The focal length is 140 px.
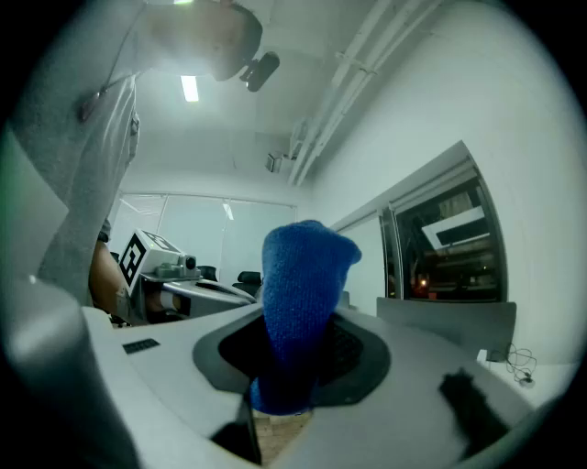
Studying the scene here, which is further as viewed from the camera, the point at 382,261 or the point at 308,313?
the point at 382,261

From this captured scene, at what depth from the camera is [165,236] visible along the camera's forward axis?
172.4 cm

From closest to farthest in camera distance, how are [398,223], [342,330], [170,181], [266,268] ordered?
[342,330]
[266,268]
[398,223]
[170,181]

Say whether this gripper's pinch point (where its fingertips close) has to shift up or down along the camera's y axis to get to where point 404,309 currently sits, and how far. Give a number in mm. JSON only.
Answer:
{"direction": "down", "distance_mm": 378}

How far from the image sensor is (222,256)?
188.9 cm

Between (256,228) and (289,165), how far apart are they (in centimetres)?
125.6

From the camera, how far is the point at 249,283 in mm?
1661

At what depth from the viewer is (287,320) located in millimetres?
69

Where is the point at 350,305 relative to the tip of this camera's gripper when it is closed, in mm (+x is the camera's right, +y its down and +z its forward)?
(614, 714, 1239)

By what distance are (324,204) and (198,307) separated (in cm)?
197.9

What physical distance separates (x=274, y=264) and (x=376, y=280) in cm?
131.4

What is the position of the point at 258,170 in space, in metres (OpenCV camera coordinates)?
(-0.670, -1.176, 2.368)

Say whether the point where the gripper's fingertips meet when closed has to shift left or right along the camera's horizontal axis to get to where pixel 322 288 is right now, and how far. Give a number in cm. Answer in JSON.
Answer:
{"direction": "right", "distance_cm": 2.3}

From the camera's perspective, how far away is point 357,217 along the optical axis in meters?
1.40

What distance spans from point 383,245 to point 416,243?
316 millimetres

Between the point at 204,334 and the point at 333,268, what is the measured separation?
7.5 cm

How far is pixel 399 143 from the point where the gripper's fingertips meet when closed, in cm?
126.1

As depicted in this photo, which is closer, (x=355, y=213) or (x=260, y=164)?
(x=355, y=213)

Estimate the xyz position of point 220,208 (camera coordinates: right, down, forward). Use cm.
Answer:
(-119.2, -42.5, 205.5)

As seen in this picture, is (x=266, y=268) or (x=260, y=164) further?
(x=260, y=164)

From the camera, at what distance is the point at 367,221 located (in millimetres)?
1298

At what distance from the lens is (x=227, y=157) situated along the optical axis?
2292mm

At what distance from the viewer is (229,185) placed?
216.7 cm

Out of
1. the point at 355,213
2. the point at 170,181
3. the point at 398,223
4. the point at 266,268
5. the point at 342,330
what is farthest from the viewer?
the point at 170,181

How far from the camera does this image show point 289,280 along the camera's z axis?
7.5 centimetres

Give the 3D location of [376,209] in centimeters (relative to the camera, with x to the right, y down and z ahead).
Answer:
(77.3, -24.1, 118.9)

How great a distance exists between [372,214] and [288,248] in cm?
139.2
